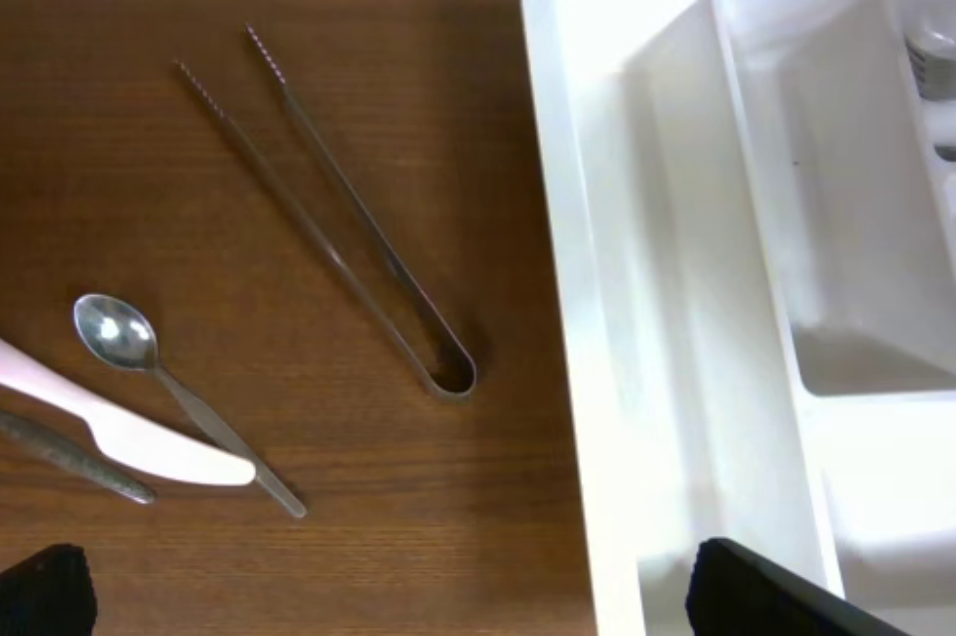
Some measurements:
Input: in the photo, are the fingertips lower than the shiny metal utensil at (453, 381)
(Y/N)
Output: Y.
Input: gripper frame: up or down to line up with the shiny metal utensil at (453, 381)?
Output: Shift down.
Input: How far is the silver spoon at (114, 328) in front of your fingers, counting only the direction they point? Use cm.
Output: The silver spoon at (114, 328): 18.7 centimeters.
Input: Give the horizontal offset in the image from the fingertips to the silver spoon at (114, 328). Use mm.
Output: About 126 millimeters left.
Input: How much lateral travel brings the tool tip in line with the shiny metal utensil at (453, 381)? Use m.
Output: It's 0.028 meters right.
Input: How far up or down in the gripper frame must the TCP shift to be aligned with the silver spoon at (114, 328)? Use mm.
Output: Shift 42 millimeters down.
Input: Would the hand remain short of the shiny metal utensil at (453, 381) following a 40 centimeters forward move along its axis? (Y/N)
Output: N.
